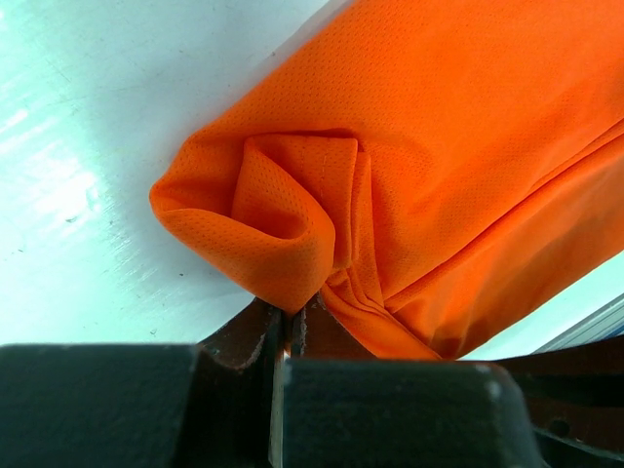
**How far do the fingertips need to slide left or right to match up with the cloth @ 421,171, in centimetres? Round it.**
5 centimetres right, approximately.

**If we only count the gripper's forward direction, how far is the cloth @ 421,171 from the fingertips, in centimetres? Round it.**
About 3 centimetres along the axis.

